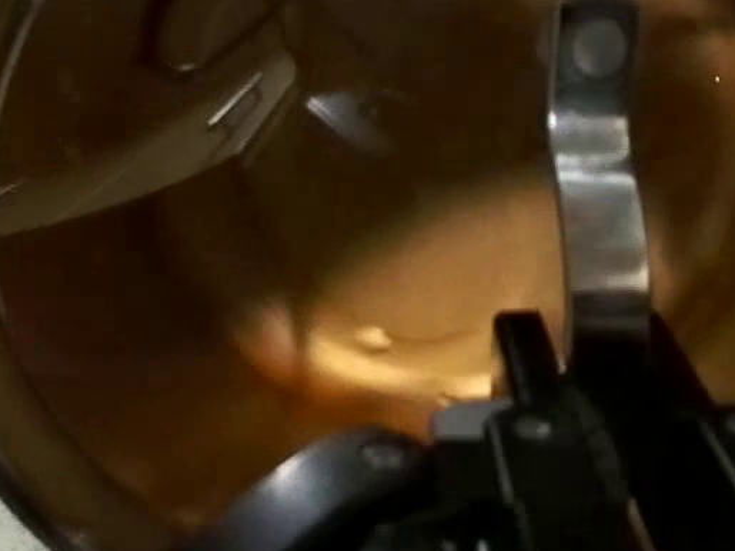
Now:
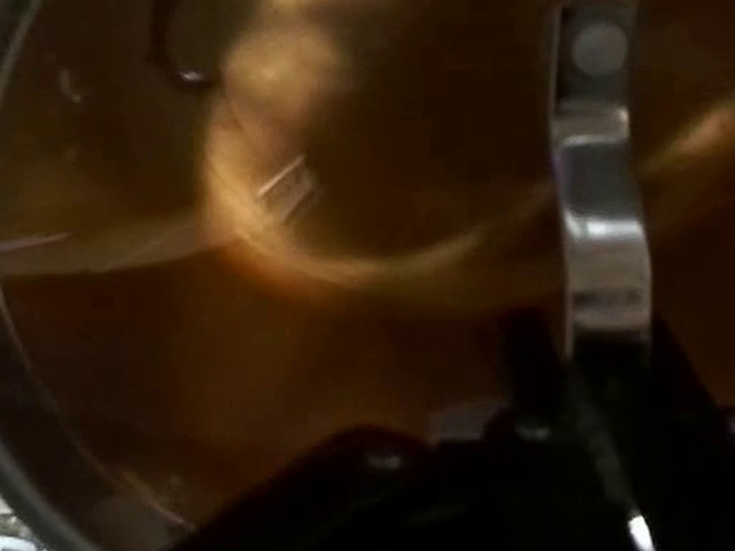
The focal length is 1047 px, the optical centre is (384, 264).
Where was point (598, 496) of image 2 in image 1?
on the gripper
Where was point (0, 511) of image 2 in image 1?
out of view
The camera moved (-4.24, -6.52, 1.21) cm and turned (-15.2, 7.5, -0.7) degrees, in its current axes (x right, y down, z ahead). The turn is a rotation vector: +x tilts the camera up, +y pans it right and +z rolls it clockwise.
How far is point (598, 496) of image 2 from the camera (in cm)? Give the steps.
Same point in image 1: it moves with the camera, so can't triangulate
Depth ≈ 10.7 cm
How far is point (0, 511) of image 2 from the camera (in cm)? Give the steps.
Same point in image 1: out of view, so can't triangulate
Depth ≈ 52.5 cm
